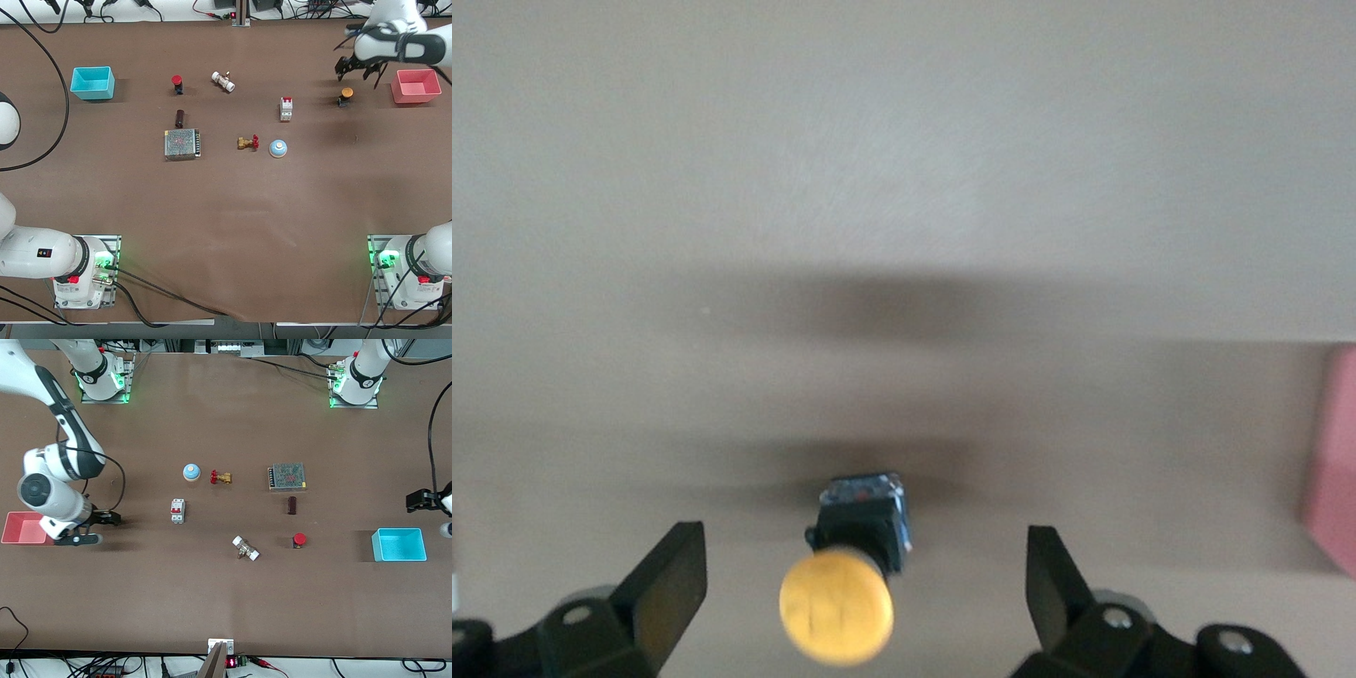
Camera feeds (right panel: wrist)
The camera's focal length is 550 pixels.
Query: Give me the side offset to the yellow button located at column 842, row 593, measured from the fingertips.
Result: left by 10 millimetres
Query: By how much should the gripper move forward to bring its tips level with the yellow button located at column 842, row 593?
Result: 9 millimetres
